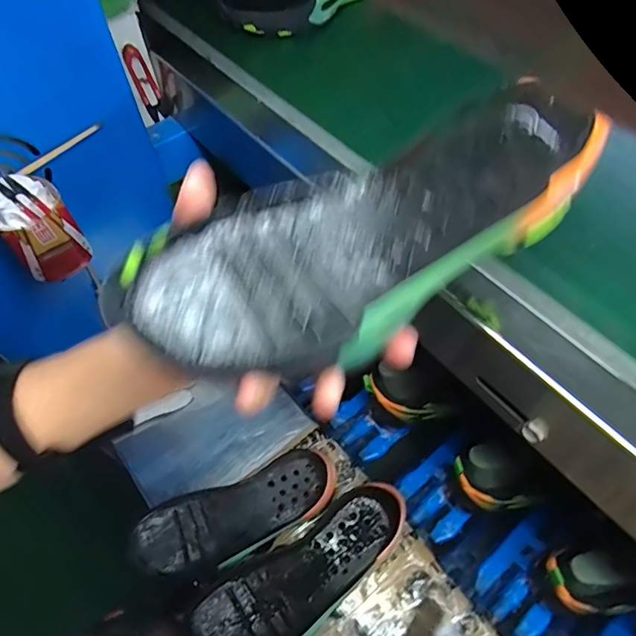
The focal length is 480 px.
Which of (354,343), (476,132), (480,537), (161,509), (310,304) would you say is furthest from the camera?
(480,537)

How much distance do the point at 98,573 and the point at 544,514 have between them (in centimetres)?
54.9

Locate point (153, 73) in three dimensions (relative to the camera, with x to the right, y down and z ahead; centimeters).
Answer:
(-18.3, -27.2, 53.6)

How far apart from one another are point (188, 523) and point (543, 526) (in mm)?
454

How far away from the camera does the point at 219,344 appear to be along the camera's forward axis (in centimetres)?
23.8

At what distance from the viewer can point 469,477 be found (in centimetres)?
56.4

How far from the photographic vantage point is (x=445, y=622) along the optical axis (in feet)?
0.79

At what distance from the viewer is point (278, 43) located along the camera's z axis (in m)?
0.54

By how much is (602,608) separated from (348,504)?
0.976 ft

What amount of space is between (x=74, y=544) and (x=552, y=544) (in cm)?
57.6

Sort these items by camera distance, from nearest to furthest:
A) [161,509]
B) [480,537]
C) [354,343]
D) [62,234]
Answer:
[354,343] < [62,234] < [161,509] < [480,537]

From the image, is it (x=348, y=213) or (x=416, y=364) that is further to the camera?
(x=416, y=364)

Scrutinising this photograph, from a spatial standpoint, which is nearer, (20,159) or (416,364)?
(20,159)

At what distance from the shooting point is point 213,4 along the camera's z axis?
0.60m

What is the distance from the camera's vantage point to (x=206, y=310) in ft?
0.81

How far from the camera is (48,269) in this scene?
19.45 inches

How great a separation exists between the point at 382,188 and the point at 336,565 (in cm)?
46.7

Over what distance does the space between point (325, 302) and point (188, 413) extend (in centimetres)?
50.4

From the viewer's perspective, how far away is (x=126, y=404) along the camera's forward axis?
338mm

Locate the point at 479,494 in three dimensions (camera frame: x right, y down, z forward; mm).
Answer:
(196, 215, 587)

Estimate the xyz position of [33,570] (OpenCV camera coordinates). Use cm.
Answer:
(-29.7, 26.3, 50.2)

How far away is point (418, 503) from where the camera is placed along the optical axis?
654 millimetres

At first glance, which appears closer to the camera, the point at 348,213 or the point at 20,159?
the point at 348,213
